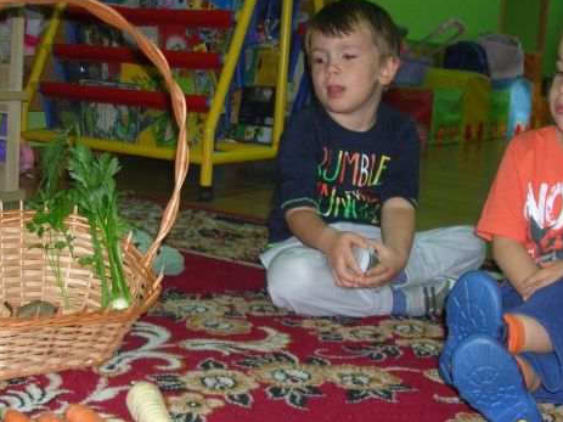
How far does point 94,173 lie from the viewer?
1.18 metres

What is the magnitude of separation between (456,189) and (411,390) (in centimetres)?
207

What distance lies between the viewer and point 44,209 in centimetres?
122

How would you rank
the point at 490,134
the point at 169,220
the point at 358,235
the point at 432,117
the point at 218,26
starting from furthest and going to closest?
the point at 490,134 → the point at 432,117 → the point at 218,26 → the point at 358,235 → the point at 169,220

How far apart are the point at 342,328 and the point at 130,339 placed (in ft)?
1.19

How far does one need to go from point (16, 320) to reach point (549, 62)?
7.95 meters

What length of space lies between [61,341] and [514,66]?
17.6 ft

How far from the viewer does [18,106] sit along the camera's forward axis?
2463 mm

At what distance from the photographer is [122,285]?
3.87 ft

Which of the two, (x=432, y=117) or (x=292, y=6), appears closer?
(x=292, y=6)

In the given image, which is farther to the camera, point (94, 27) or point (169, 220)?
point (94, 27)

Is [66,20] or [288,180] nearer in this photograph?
[288,180]

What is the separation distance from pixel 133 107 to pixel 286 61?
0.53m

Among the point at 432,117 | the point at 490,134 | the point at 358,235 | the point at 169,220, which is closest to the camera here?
the point at 169,220

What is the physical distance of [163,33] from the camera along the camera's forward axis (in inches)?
116

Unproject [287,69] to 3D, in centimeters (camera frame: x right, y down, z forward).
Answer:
(2, -48, 298)

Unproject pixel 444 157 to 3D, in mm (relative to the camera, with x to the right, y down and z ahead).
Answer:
(788, -257, 4263)

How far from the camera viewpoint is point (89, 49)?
9.80ft

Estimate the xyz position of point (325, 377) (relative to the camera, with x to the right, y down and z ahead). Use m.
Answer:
(0.06, 0.23, 1.21)

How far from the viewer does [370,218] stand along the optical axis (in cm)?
166

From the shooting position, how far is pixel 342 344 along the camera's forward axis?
1366mm

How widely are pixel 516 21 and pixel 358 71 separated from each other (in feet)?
22.2

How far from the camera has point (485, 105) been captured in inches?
215
